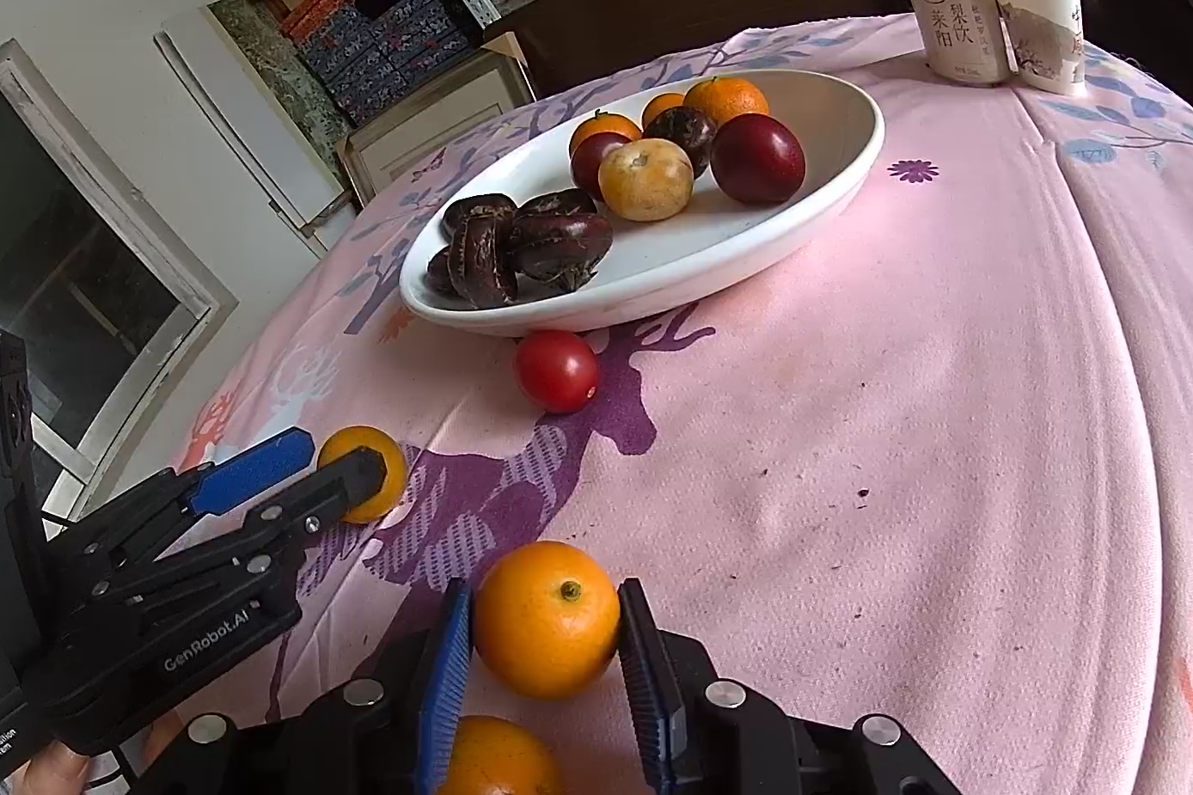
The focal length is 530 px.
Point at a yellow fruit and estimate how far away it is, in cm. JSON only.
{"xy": [545, 617], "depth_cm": 10.2}
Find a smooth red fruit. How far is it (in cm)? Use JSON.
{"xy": [755, 155], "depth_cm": 17.4}
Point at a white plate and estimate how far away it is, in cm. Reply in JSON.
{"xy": [731, 241], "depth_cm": 14.1}
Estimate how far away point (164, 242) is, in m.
1.027
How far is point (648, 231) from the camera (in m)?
0.224
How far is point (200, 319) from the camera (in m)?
1.179
